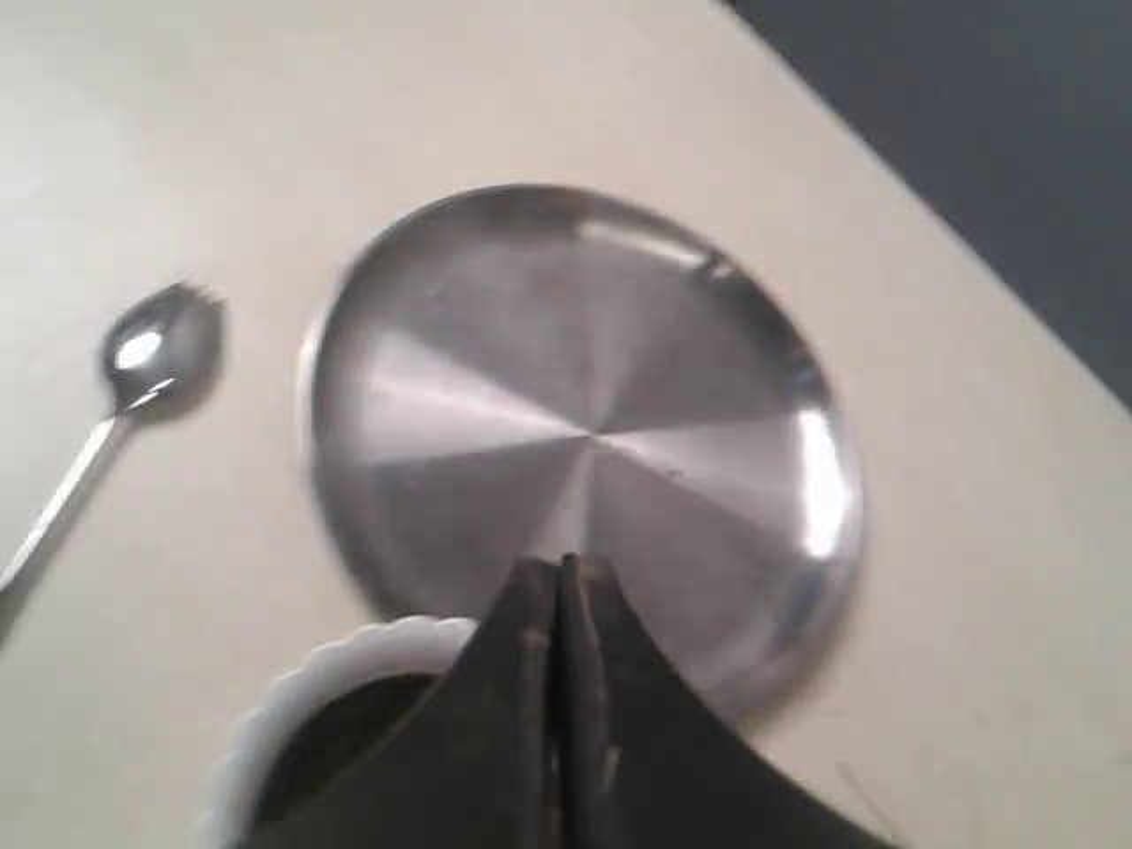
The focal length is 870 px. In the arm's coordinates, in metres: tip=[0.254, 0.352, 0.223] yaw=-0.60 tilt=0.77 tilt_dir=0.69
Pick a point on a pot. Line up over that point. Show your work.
Pot: at (338, 681)
Going straight down, the gripper lands at: (402, 683)
Offset right in the picture ~ -0.021 m
Offset up in the picture ~ 0.000 m
Picture right, in the arm's axes = (cos(yaw), sin(yaw)) = (cos(-0.60), sin(-0.60)) = (0.825, -0.565)
Picture up, in the arm's axes = (-sin(yaw), cos(yaw)) = (0.565, 0.825)
Move = offset right * picture right + offset up * picture up = -0.021 * (0.825, -0.565) + 0.000 * (0.565, 0.825) = (-0.017, 0.012) m
New position = tip + move = (0.254, 0.352) + (-0.017, 0.012) = (0.237, 0.364) m
Length of the move = sqrt((-0.017)**2 + 0.012**2) = 0.021 m
Lined up to begin with (within 0.02 m)? 0.021 >= 0.02, so no
